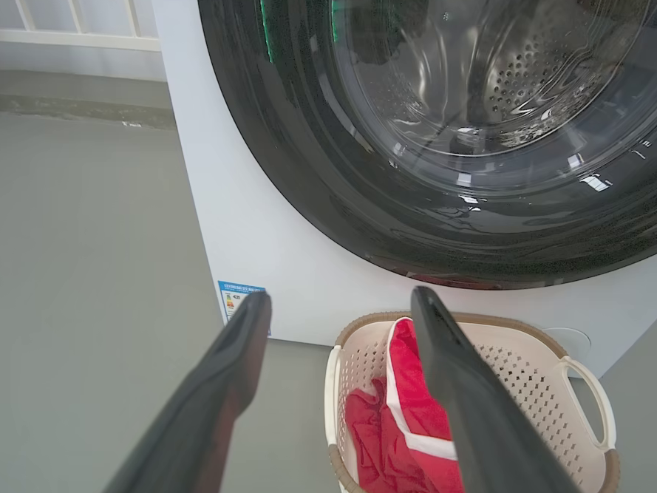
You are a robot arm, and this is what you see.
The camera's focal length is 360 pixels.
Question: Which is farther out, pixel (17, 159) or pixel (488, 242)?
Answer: pixel (17, 159)

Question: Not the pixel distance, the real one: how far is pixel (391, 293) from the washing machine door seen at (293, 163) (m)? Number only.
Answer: 0.222

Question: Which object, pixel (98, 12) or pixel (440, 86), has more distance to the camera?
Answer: pixel (98, 12)

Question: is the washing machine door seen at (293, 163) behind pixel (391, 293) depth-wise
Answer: no

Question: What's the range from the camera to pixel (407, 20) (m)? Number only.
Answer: 0.326

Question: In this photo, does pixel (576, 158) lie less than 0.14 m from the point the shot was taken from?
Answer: no

